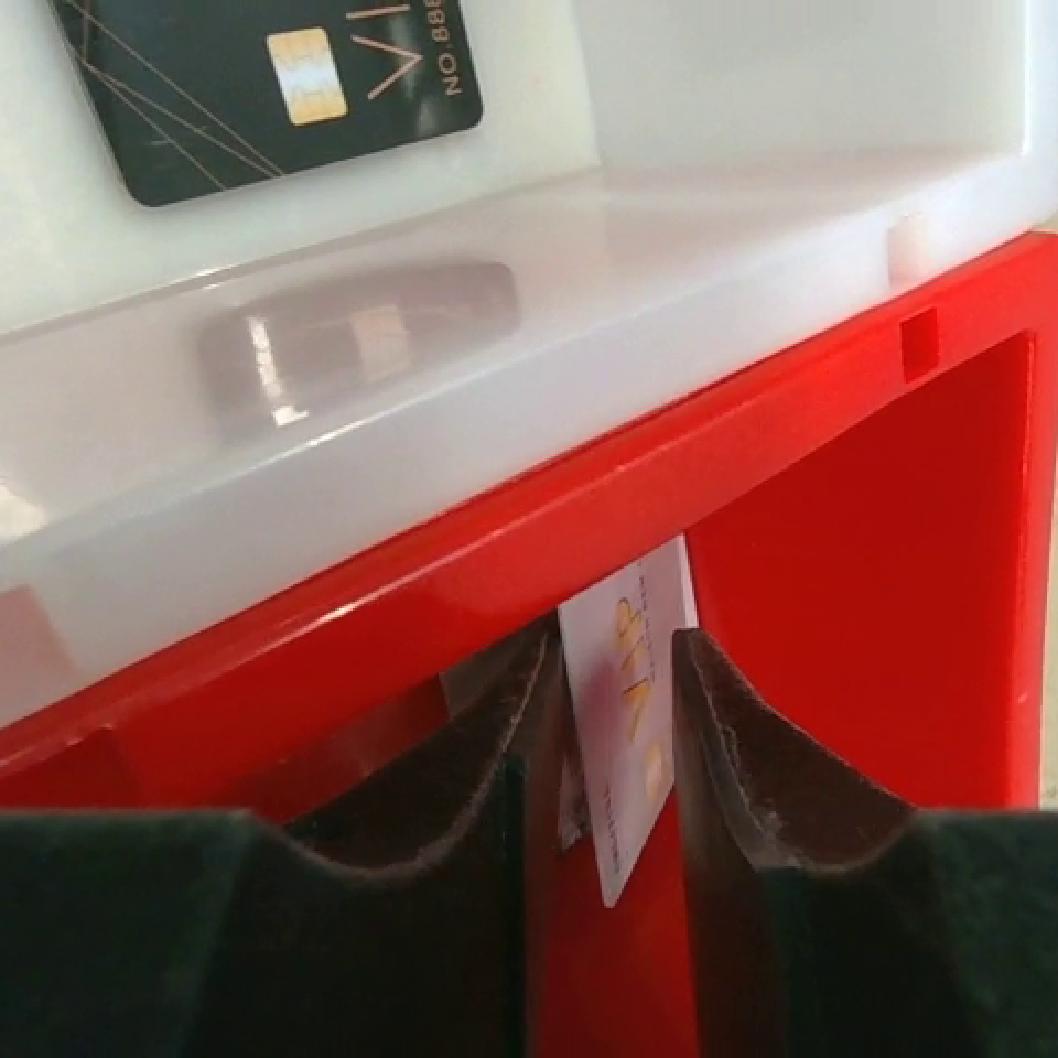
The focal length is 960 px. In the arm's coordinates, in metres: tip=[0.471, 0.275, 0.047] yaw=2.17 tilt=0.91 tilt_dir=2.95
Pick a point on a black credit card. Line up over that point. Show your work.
Black credit card: at (247, 89)
Going straight down, the gripper lands at: (498, 590)
Error right in the picture ≈ -0.037 m
Error up in the picture ≈ 0.079 m
Picture right, in the arm's axes = (cos(yaw), sin(yaw)) = (cos(2.17), sin(2.17)) = (-0.564, 0.826)
Picture up, in the arm's axes = (-sin(yaw), cos(yaw)) = (-0.826, -0.564)
Move = error right · picture right + error up · picture up = -0.037 · (-0.564, 0.826) + 0.079 · (-0.826, -0.564) = (-0.044, -0.075) m
New position = tip + move = (0.471, 0.275) + (-0.044, -0.075) = (0.427, 0.200) m
Distance to move = √((-0.044)² + (-0.075)²) = 0.087 m
Lined up to begin with (within 0.02 m)? 0.087 ≥ 0.02, so no
